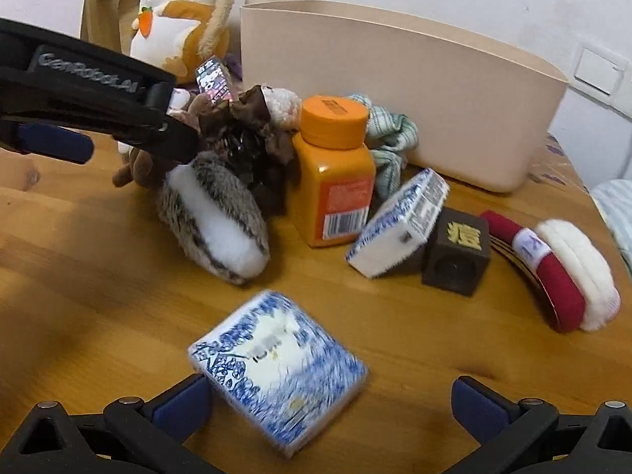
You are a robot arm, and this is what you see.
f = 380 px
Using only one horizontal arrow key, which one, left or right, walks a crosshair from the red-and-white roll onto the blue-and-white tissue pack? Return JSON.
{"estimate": "left"}

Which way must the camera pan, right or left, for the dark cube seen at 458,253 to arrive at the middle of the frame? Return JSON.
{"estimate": "right"}

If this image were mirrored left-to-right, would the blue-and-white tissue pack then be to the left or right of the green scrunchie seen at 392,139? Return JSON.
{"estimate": "right"}

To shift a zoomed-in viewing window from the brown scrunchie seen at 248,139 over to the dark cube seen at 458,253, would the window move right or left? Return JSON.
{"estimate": "right"}

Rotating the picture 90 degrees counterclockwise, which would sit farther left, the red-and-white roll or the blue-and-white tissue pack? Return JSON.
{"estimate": "the red-and-white roll"}

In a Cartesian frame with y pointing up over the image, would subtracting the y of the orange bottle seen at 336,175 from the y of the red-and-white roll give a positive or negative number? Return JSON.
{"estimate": "negative"}

